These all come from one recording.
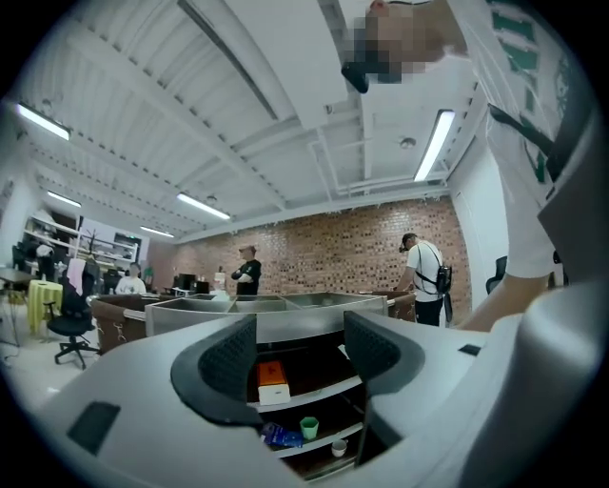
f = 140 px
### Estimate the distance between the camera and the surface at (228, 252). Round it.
3.7m or so.

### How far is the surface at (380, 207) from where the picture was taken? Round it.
Around 2.6m.

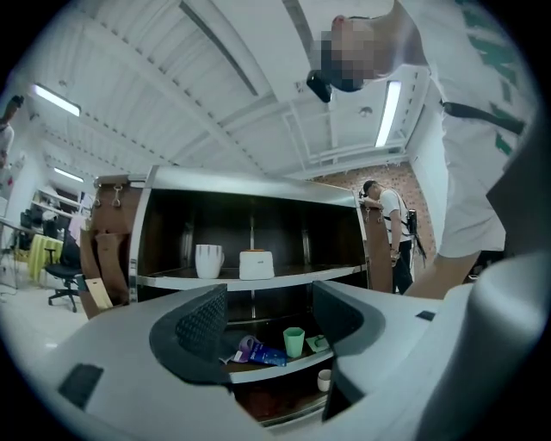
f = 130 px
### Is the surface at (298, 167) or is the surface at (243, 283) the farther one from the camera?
Probably the surface at (298, 167).

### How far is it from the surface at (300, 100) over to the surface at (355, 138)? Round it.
It comes to 1.4m.

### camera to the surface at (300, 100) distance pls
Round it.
1.5m or so.

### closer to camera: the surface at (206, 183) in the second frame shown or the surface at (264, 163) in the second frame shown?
The surface at (206, 183) in the second frame shown sits closer.

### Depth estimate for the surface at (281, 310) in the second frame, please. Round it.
Depth: 0.8m.

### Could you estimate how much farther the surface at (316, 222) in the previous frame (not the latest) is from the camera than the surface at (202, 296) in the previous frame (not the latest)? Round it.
Roughly 2.3m farther from the camera.

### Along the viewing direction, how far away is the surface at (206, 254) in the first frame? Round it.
Close to 4.1m.

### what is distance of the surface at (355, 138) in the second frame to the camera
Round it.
About 2.1m.

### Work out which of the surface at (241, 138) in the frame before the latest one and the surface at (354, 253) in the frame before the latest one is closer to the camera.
Closer: the surface at (241, 138) in the frame before the latest one

